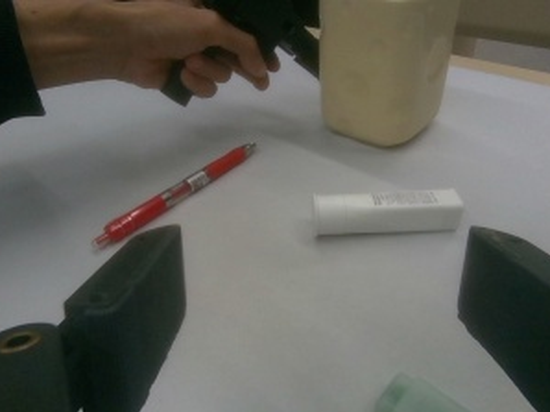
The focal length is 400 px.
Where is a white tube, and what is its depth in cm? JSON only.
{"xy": [395, 211], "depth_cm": 23.7}
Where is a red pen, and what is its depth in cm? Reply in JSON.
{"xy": [137, 217], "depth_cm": 26.7}
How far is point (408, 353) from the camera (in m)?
0.186
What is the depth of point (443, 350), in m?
0.186
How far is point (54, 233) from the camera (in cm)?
27.2
